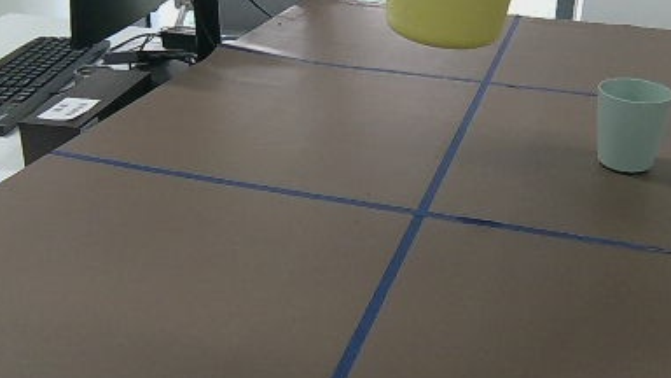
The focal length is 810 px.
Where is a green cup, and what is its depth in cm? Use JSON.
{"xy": [633, 105], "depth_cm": 82.0}
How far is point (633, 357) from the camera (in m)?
0.568
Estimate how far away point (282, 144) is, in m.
0.886
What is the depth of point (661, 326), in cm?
60.3
